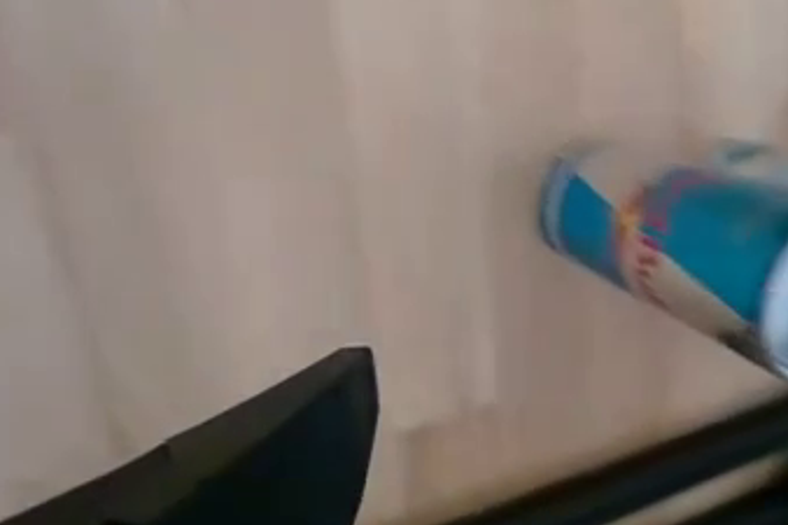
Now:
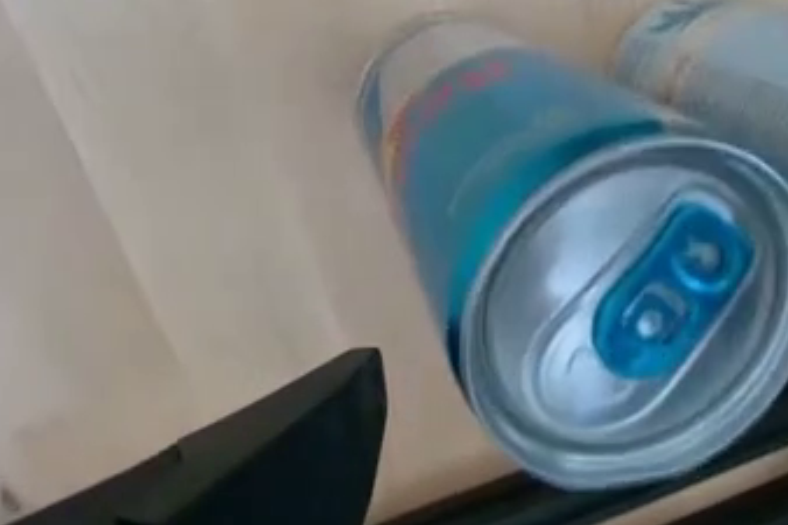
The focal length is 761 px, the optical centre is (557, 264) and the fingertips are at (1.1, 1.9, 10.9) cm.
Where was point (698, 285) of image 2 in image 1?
out of view
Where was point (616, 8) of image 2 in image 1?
[695, 147]
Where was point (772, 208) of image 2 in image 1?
out of view
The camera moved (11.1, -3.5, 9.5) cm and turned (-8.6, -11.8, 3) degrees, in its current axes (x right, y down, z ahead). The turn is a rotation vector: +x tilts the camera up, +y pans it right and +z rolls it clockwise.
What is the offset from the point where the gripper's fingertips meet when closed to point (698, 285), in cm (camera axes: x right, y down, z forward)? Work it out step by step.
Match in image 1: out of view, so can't triangulate
Estimated depth ≈ 10.5 cm
Right of the camera = (x − centre x) × depth ÷ focal length = (698 − 557) × 10.5 ÷ 761 = 1.9 cm
Down from the camera = (y − centre y) × depth ÷ focal length = (285 − 264) × 10.5 ÷ 761 = 0.3 cm
From the fingertips = (right, down, depth) − fingertips = (1.9, 0.3, 10.5) − (1.1, 1.9, 10.9) = (0.8, -1.6, -0.4) cm
Would the fingertips close on that exact spot? maybe
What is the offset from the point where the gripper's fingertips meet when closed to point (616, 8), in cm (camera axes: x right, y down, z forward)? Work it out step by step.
Match in image 1: (695, 147)
Lens distortion: small
Corrected for the turn = (695, 147) rotated by (8.6, 11.8, -3) degrees = (864, 2)
Shift in x = 864 − 616 = 248 px
Pixels from centre = 864 − 557 = 307 px
Depth = (focal length × move right − pixels from centre × move ahead) ÷ shift = (761 × 11.1 − 307 × 9.5) ÷ 248 = (8447.1 − 2916.5) ÷ 248 = 5530.6 ÷ 248 = 22.3 cm
Right of the camera = (x − centre x) × depth ÷ focal length = (616 − 557) × 22.3 ÷ 761 = 1.7 cm
Down from the camera = (y − centre y) × depth ÷ focal length = (8 − 264) × 22.3 ÷ 761 = -7.5 cm
From the fingertips = (right, down, depth) − fingertips = (1.7, -7.5, 22.3) − (1.1, 1.9, 10.9) = (0.6, -9.4, 11.4) cm
Would the fingertips close on that exact spot? no
